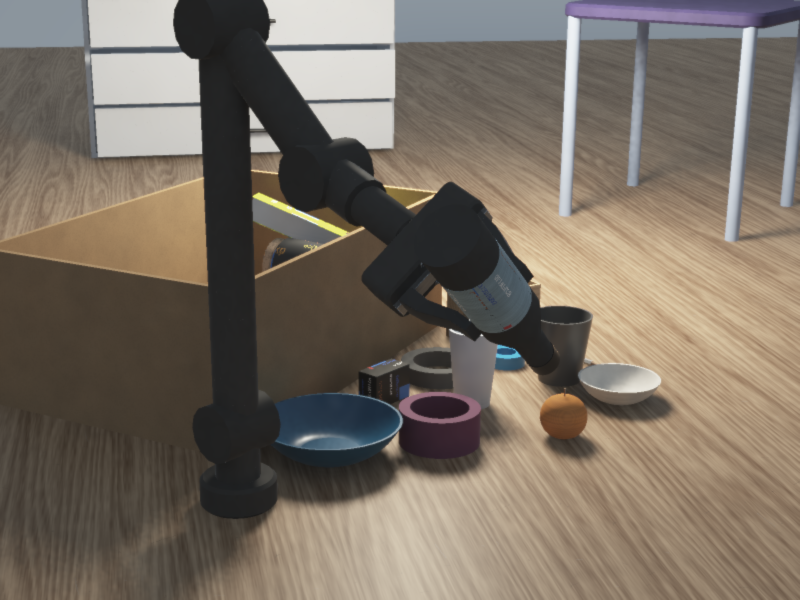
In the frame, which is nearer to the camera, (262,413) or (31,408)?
(262,413)

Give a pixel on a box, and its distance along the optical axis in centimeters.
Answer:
(385, 381), 170.8 centimeters

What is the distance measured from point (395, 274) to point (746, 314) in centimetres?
113.6

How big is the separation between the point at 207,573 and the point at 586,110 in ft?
10.415

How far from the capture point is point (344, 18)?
331.2cm

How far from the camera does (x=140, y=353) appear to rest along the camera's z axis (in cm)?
157.4

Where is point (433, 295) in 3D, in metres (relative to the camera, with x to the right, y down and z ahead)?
(0.054, -0.007, 2.016)

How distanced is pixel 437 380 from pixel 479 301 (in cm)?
73.5

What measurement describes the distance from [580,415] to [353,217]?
50.8 cm

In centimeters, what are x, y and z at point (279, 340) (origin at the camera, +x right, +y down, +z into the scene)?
(-15.4, 5.2, 160.2)

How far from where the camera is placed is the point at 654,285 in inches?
89.72

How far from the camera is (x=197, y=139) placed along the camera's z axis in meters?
3.342

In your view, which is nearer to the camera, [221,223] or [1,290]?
[221,223]

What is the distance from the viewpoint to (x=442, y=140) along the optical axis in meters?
3.656

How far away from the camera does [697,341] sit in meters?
1.988

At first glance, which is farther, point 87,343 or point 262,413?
point 87,343

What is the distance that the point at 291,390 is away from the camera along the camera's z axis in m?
1.648

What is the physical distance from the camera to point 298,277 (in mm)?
1622
